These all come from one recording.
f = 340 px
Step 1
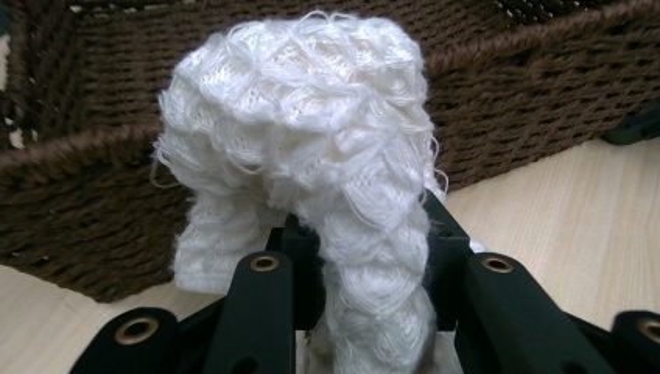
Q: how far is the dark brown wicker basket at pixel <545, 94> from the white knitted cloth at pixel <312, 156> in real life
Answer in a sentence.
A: The distance of the white knitted cloth at pixel <312, 156> from the dark brown wicker basket at pixel <545, 94> is about 6.0 in.
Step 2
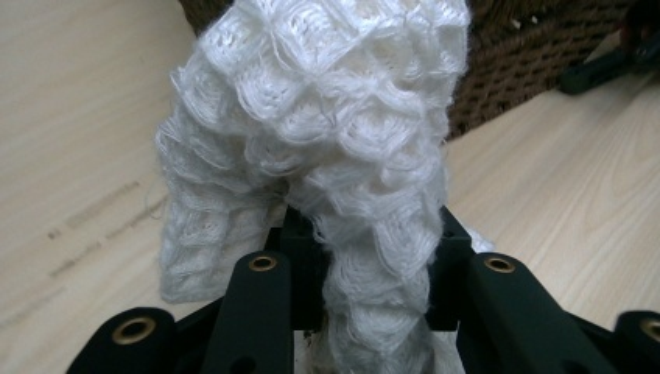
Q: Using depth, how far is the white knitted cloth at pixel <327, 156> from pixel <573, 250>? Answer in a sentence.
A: From the white knitted cloth at pixel <327, 156> to pixel <573, 250> it is 8.1 in.
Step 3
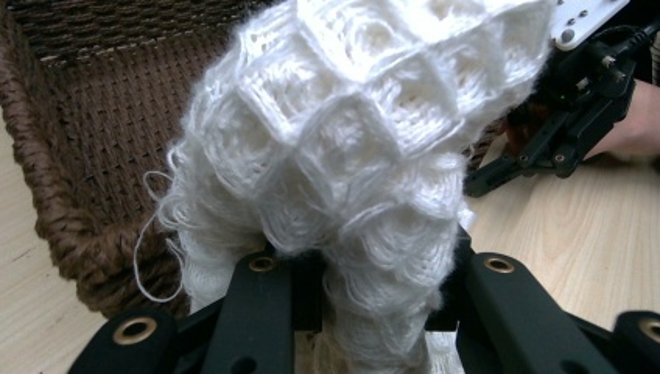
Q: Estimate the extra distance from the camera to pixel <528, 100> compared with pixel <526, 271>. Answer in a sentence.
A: From the viewpoint, pixel <528, 100> is farther than pixel <526, 271> by approximately 8.4 in.
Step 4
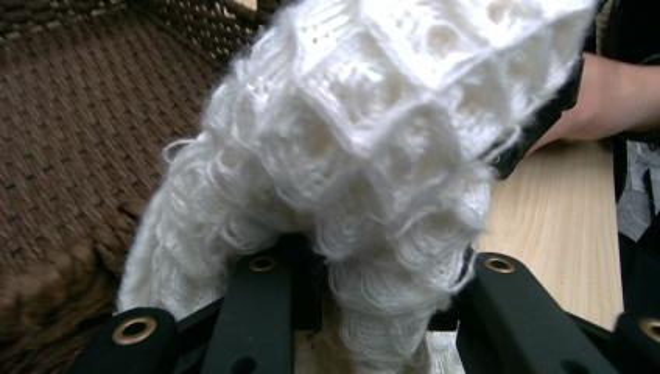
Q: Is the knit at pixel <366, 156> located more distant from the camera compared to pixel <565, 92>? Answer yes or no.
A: no
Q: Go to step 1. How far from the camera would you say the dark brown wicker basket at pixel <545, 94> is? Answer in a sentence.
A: The estimated depth of the dark brown wicker basket at pixel <545, 94> from the camera is 6.6 in.
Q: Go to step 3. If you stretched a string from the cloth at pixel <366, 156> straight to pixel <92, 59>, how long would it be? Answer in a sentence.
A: From the cloth at pixel <366, 156> to pixel <92, 59> it is 16.6 in.
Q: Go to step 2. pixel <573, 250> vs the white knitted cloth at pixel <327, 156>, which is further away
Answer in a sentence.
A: Of pixel <573, 250> and the white knitted cloth at pixel <327, 156>, the one with the larger depth is pixel <573, 250>.
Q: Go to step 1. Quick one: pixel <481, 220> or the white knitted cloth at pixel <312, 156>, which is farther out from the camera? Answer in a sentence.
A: Given the white knitted cloth at pixel <312, 156> and pixel <481, 220>, the farther one from the lens is pixel <481, 220>.
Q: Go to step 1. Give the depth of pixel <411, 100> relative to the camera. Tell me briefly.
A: The image puts pixel <411, 100> at a depth of 2.9 in.
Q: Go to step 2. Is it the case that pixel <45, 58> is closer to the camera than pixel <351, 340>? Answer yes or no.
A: no
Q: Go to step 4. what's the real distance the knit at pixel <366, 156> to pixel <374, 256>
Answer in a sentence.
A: The estimated distance from pixel <374, 256> to the knit at pixel <366, 156> is 0.8 in.
